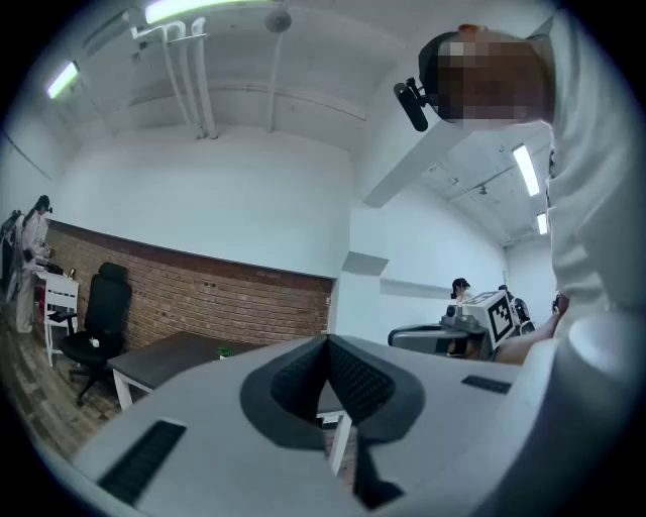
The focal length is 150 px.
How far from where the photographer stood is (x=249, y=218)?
1.25 metres

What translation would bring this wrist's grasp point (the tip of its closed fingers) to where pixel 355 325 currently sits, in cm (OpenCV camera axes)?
(27.8, 52.3, 114.0)

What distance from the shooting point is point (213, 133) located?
1.27 metres

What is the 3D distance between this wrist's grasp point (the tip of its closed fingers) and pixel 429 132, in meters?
1.15

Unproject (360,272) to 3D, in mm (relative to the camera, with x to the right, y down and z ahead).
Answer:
(345, 114, 1359)

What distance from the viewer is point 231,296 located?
1.20 meters

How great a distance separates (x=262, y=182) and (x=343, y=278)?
4.001ft

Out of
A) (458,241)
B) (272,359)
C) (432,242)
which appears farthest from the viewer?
(458,241)

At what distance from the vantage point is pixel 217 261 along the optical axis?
1221 mm

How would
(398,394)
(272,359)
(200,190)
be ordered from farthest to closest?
1. (200,190)
2. (272,359)
3. (398,394)

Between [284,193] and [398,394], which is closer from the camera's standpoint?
[398,394]

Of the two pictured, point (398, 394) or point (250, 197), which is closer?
point (398, 394)

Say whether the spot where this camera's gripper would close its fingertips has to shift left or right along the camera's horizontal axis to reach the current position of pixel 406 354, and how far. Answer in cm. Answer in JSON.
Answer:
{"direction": "right", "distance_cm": 3.8}

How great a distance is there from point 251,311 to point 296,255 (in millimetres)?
628

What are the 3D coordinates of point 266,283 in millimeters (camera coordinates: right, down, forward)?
(-503, 213, 1313)

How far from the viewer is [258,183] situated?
1350 mm

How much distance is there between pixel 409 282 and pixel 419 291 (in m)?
0.29

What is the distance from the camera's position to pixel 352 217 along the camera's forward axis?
4.254 feet

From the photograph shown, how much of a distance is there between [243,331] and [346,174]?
6.539 ft

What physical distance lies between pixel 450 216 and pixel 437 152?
2.09 m

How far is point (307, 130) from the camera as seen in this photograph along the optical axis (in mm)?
1572

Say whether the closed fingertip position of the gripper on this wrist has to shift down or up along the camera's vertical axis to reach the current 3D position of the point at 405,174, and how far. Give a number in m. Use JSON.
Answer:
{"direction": "up", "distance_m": 0.704}

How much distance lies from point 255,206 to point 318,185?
0.69 m

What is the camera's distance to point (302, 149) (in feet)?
5.25

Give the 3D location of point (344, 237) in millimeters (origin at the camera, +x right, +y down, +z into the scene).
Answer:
(189, -191, 1309)

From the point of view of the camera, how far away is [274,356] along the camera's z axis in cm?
7.4
